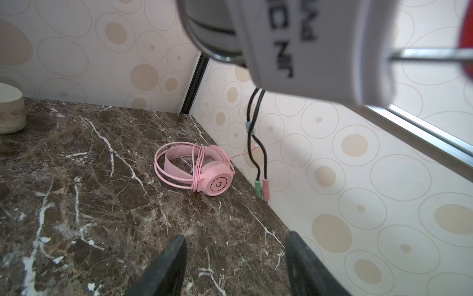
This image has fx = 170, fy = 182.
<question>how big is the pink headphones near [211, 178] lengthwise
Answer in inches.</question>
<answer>about 9.5 in</answer>
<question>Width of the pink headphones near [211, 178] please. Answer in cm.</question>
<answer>about 14.6 cm</answer>
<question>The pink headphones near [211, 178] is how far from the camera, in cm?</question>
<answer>about 44.1 cm</answer>
